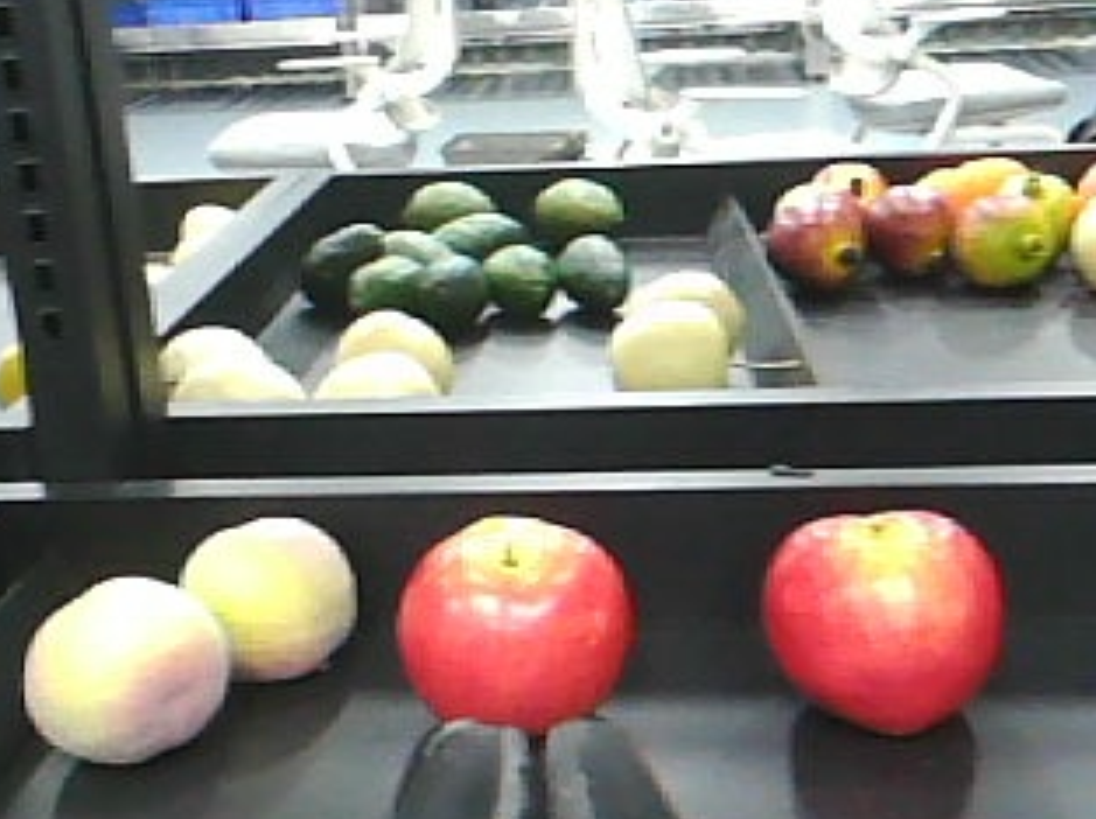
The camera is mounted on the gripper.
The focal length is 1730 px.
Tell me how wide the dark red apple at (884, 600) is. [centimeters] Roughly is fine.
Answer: approximately 10 cm
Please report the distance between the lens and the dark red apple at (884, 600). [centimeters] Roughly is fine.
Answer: approximately 69 cm
